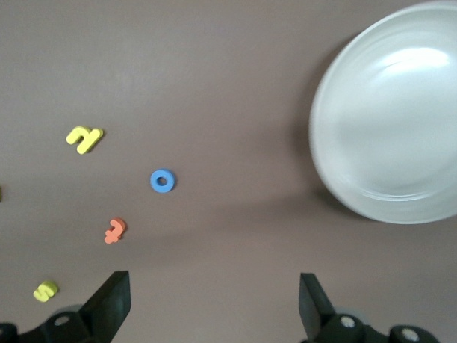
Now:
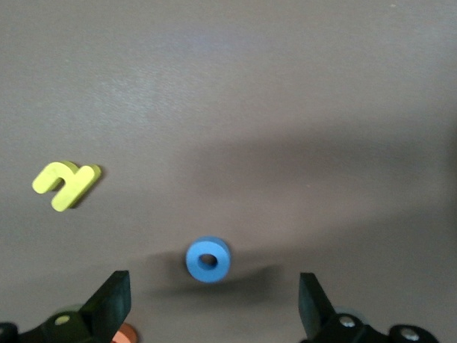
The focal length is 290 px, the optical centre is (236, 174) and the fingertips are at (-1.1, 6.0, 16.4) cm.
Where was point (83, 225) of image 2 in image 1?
[93, 162]
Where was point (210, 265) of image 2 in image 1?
[162, 183]
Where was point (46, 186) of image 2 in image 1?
[73, 140]
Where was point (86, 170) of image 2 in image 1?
[95, 131]
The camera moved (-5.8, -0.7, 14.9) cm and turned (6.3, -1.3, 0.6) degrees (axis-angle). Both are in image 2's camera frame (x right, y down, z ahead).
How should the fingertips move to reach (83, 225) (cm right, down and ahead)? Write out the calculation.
Same point in image 1: (93, 162)
Lens distortion: small
With the camera's turn undone = (93, 162) rotated by (-6.3, 1.3, -0.6) degrees = (101, 195)
Shift in y = 195 − 225 = -30 px
Pixels from centre = 195 − 174 = 21 px
Depth = (focal length × move down − pixels from centre × move ahead) ÷ shift = (290 × (-0.7) − 21 × 14.9) ÷ (-30) = (-203 − 312.9) ÷ (-30) = -515.9 ÷ (-30) = 17.2 cm
Right of the camera = (x − centre x) × depth ÷ focal length = (83 − 236) × 17.2 ÷ 290 = -9.1 cm
Down from the camera = (y − centre y) × depth ÷ focal length = (225 − 174) × 17.2 ÷ 290 = 3.0 cm
From the fingertips = (right, down, depth) − fingertips = (-9.1, 3.0, 17.2) − (-1.1, 6.0, 16.4) = (-8.0, -3.0, 0.8) cm
Between the fingers? no
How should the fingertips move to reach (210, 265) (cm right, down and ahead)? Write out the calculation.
Same point in image 1: (162, 183)
Lens distortion: small
With the camera's turn undone = (162, 183) rotated by (-6.3, 1.3, -0.6) degrees = (169, 216)
Shift in y = 216 − 265 = -49 px
Pixels from centre = 216 − 174 = 42 px
Depth = (focal length × move down − pixels from centre × move ahead) ÷ shift = (290 × (-0.7) − 42 × 14.9) ÷ (-49) = (-203 − 625.8) ÷ (-49) = -828.8 ÷ (-49) = 16.9 cm
Right of the camera = (x − centre x) × depth ÷ focal length = (210 − 236) × 16.9 ÷ 290 = -1.5 cm
Down from the camera = (y − centre y) × depth ÷ focal length = (265 − 174) × 16.9 ÷ 290 = 5.3 cm
From the fingertips = (right, down, depth) − fingertips = (-1.5, 5.3, 16.9) − (-1.1, 6.0, 16.4) = (-0.4, -0.7, 0.5) cm
Between the fingers? maybe
